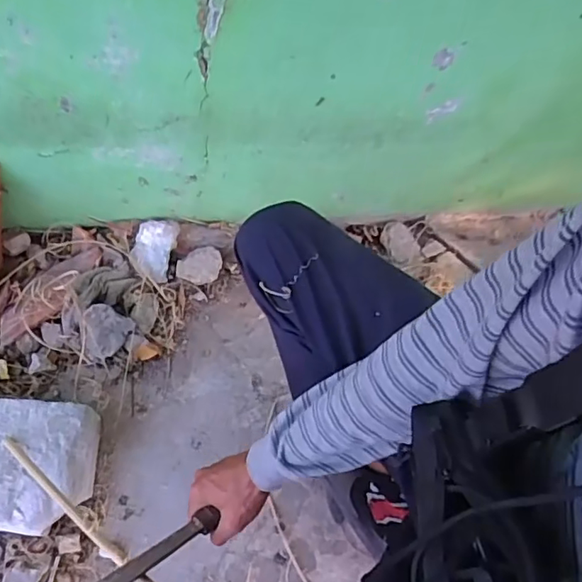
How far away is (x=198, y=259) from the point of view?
1002 mm

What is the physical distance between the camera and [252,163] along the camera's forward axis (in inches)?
36.16

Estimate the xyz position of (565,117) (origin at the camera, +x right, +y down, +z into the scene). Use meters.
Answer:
(0.390, -0.255, 0.918)

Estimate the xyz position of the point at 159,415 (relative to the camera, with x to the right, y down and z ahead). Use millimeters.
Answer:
(-236, 219, 924)

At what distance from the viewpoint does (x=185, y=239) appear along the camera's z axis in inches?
40.76

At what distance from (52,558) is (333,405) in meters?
0.54

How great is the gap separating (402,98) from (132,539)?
30.96 inches

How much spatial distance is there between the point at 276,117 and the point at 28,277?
0.54 metres

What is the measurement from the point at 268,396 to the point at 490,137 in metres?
0.55

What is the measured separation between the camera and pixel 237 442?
35.90 inches

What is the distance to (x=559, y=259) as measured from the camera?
382mm

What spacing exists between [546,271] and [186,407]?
68.5 cm

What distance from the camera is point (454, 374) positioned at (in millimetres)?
482

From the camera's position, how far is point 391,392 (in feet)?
1.75

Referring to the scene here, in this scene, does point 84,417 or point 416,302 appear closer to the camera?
point 416,302

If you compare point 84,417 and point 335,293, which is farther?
point 84,417

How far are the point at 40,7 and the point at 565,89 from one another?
71.7cm

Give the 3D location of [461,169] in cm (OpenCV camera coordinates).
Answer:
(26.9, -20.2, 100.1)

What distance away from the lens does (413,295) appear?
64.2 centimetres

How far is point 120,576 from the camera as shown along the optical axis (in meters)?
0.58
